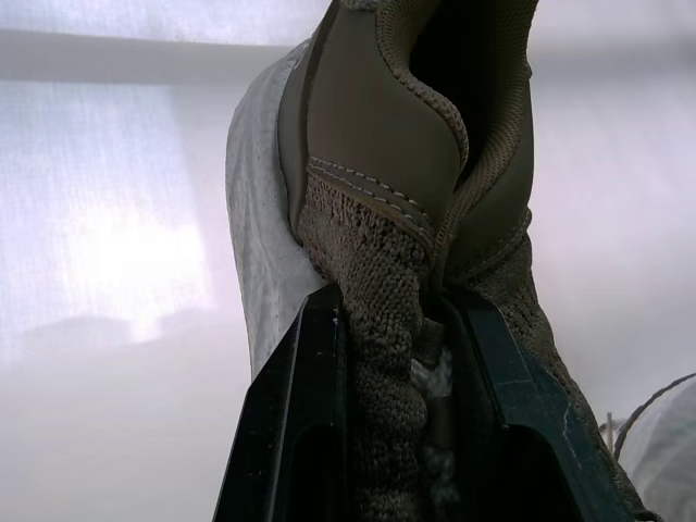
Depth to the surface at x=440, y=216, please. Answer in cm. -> 7.8 cm or so.
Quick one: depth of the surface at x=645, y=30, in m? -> 0.821 m or so.
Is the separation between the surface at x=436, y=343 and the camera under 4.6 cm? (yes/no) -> no
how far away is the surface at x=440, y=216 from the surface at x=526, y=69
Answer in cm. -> It's about 4.0 cm.
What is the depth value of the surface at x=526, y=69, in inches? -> 3.5 in, roughly.
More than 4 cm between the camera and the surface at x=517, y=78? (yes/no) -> yes
